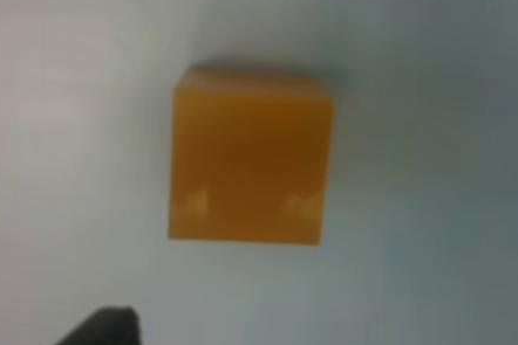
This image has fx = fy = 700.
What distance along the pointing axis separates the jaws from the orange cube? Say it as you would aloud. Six centimetres.
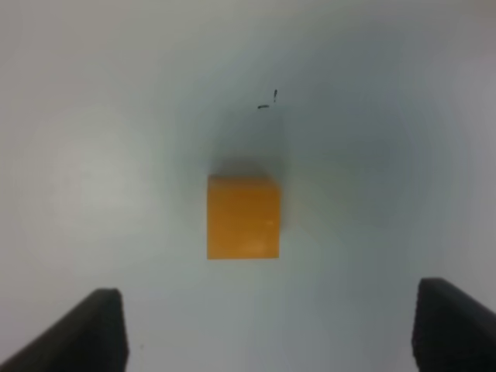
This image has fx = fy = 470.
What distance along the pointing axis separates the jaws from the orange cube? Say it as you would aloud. Twelve centimetres.
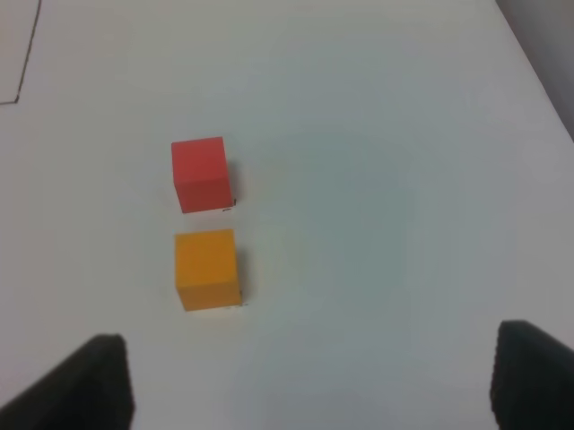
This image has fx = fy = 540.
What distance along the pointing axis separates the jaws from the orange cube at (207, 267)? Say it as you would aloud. Twenty-two centimetres.
